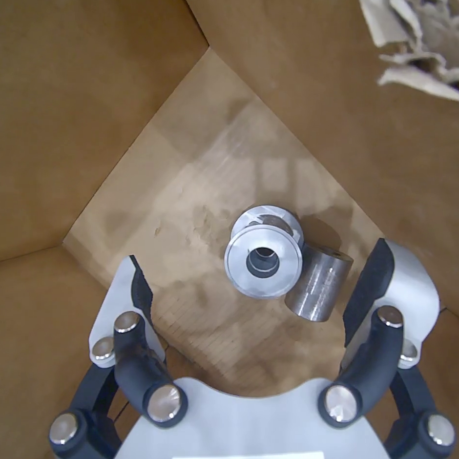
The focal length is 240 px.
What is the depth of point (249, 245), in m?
0.134
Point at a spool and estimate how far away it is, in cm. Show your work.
Position in the image: (269, 272)
Edge pixels: (225, 251), (301, 253)
Size in the image = sqrt((301 - 225)^2 + (253 - 251)^2) = 76 px
True size ≈ 4.3 cm
Depth = focal length * true size / size in the image = 240 * 4.3 / 76 = 13.6 cm
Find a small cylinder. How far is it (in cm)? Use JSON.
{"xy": [313, 297], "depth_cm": 16.5}
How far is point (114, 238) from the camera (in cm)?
20.9
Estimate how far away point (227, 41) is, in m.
0.127
